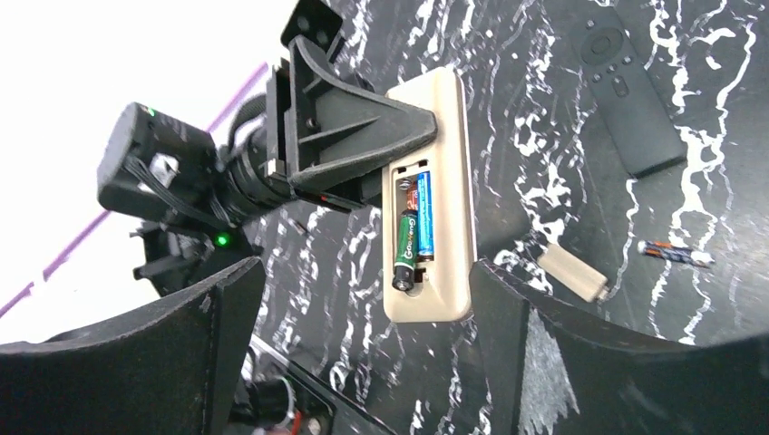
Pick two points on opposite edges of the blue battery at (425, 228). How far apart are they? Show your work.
Physical span ≈ 4.4 cm
Endpoints: (424, 171), (426, 260)
Span in pixels = sqrt((426 - 424)^2 + (260 - 171)^2) = 89 px
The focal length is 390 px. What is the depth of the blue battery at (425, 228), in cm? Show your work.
Depth = focal length * physical span / span in pixels = 390 * 4.4 / 89 = 19.3 cm
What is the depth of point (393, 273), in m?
0.190
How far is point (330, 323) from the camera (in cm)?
52.9
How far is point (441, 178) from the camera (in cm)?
18.9
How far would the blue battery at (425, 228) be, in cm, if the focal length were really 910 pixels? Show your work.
Depth = focal length * physical span / span in pixels = 910 * 4.4 / 89 = 45.0 cm
